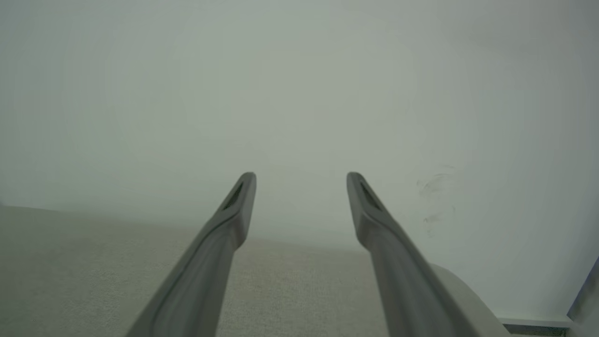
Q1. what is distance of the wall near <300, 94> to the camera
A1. 55.6 cm

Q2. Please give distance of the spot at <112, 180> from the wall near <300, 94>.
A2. 60.2 cm

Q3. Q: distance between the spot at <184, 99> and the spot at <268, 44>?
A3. 25.4 cm

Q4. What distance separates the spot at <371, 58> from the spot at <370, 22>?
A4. 7.8 cm

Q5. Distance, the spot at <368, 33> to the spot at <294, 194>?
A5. 42.8 cm

